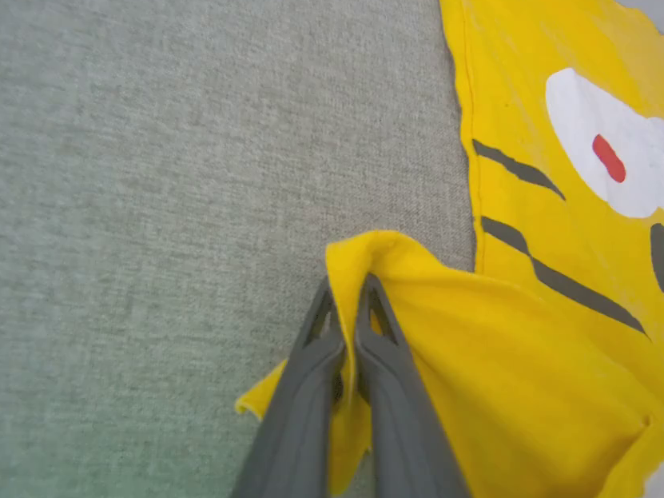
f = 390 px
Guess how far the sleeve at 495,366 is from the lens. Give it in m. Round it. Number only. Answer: 0.10
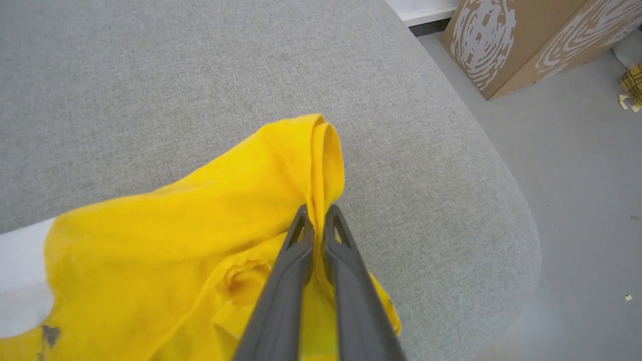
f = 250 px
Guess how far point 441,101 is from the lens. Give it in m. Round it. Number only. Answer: 0.21
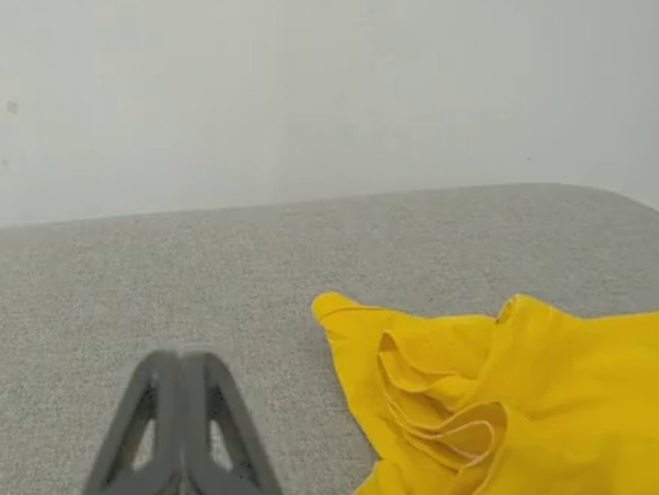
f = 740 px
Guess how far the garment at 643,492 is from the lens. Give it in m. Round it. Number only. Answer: 0.24
